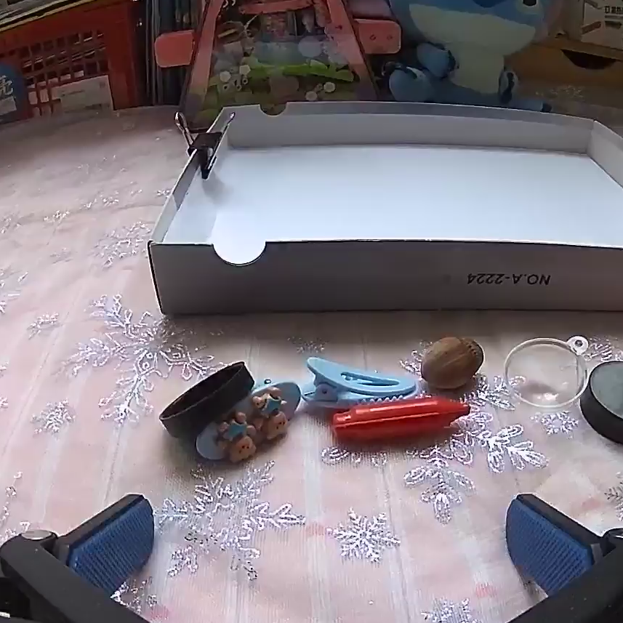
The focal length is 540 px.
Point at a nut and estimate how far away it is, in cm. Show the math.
Position in the image: (451, 363)
Edges: (421, 364), (482, 364)
Apparent size = 482 - 421 = 61 px
Real size ≈ 2.2 cm
Distance = focal length × real size / apparent size = 540 × 2.2 / 61 = 19.5 cm
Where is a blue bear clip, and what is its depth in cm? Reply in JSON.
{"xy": [254, 423], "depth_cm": 17.0}
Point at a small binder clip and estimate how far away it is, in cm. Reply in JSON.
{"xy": [203, 145], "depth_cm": 29.6}
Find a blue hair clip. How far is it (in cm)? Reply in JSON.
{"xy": [355, 383], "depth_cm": 18.3}
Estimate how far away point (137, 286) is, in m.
0.24
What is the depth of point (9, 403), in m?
0.18
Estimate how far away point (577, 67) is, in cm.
50.7
